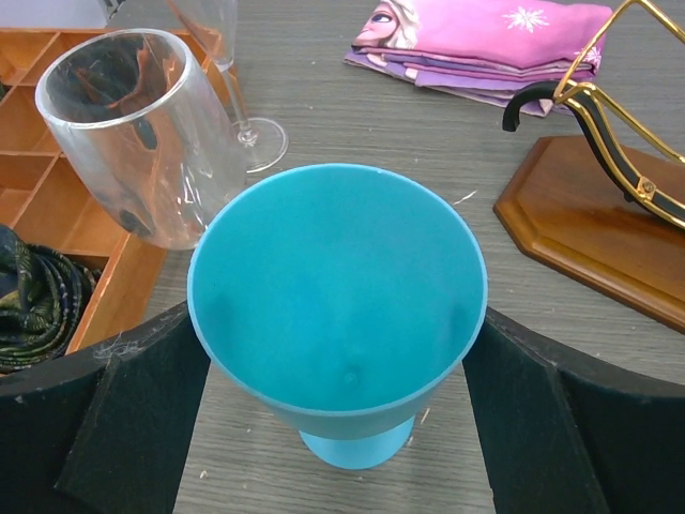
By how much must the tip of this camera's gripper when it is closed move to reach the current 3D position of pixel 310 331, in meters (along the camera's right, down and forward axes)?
(-0.012, 0.014, 0.031)

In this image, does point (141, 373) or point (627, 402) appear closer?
point (627, 402)

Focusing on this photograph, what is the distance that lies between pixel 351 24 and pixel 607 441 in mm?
509

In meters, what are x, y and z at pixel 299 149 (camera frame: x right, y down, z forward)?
(-0.039, -0.099, 0.378)

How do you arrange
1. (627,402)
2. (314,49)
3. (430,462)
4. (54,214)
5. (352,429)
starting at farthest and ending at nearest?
(314,49), (54,214), (430,462), (352,429), (627,402)

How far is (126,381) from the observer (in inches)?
3.40

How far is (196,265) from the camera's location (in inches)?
4.78

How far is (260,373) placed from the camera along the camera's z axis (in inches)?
6.06

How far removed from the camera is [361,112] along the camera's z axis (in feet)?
1.304

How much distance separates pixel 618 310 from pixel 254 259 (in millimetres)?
257

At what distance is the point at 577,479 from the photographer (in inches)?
3.01

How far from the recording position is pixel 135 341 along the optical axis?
0.099 m

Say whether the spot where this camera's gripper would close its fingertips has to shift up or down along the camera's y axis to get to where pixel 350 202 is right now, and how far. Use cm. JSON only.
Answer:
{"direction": "up", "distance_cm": 3.6}

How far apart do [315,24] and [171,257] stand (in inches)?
12.96

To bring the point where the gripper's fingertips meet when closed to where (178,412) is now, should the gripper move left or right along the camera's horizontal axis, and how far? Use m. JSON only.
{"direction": "left", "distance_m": 0.043}

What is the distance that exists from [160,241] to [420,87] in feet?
1.030

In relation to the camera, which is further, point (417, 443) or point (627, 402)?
point (417, 443)

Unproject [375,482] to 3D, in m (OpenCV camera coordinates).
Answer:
(0.018, 0.126, 0.236)

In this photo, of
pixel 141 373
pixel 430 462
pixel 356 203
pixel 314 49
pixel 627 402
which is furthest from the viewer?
pixel 314 49

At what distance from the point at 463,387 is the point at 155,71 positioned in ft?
0.778

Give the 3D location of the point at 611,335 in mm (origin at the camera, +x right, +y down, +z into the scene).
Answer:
(175, 50, 271)

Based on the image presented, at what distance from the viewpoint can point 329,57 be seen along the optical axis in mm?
447

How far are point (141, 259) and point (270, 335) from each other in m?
0.174

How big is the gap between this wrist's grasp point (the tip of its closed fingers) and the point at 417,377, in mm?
45

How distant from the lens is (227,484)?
0.240 meters

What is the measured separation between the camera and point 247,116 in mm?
405

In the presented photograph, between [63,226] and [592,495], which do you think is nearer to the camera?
[592,495]
